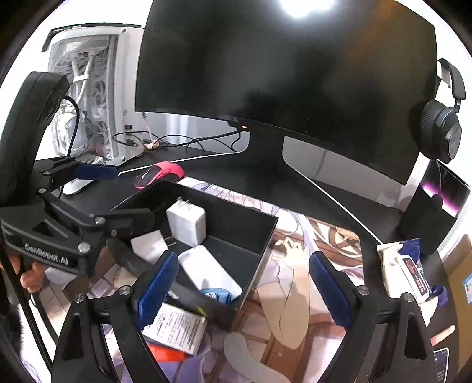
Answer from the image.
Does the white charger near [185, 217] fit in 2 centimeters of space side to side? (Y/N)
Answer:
N
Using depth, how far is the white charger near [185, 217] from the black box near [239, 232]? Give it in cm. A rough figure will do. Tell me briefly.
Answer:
Around 7 centimeters.
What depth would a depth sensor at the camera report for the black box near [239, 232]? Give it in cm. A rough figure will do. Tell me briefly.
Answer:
That's 23 centimeters.
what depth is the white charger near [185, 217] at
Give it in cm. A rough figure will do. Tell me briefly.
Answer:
It's 21 centimeters away.
